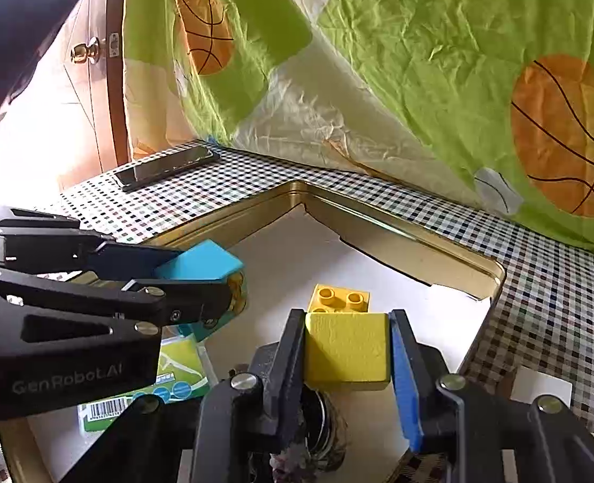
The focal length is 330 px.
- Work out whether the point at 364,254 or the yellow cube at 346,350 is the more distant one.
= point at 364,254
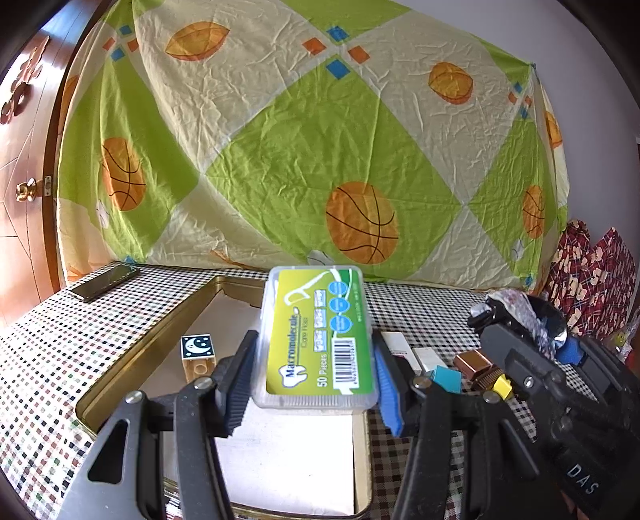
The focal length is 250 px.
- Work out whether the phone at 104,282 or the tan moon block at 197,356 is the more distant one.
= phone
